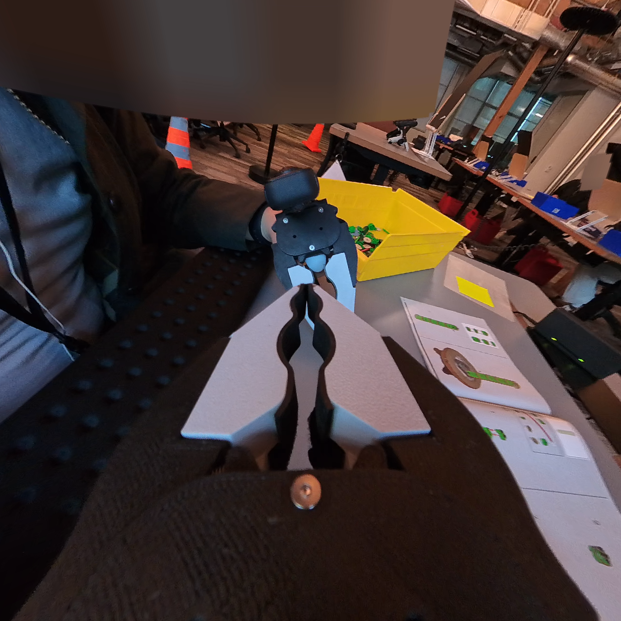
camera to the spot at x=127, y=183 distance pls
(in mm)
288 millimetres from the camera.

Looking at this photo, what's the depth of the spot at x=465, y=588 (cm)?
Looks like 3.9 centimetres.

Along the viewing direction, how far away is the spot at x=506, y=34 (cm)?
469.9 centimetres from the camera.

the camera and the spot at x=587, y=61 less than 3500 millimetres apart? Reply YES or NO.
NO

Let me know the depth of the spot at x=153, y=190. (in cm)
It's about 37.0 centimetres away.

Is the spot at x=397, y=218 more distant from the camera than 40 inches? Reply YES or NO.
NO

